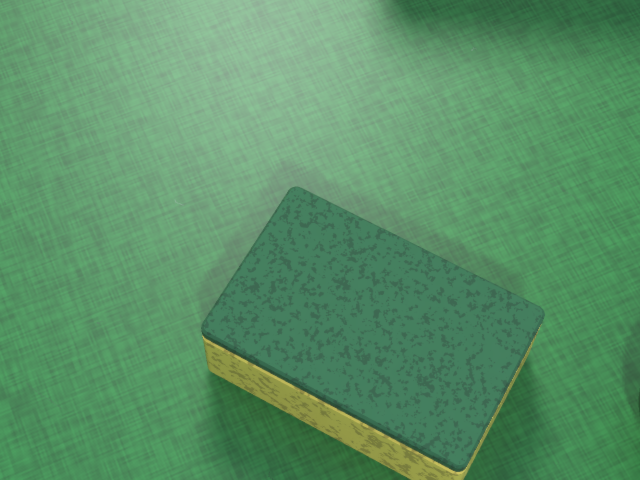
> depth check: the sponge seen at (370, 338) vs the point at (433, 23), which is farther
point at (433, 23)
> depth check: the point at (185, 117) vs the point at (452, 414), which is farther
point at (185, 117)
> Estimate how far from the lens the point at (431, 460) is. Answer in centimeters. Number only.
46
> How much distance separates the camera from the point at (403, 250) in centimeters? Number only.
49
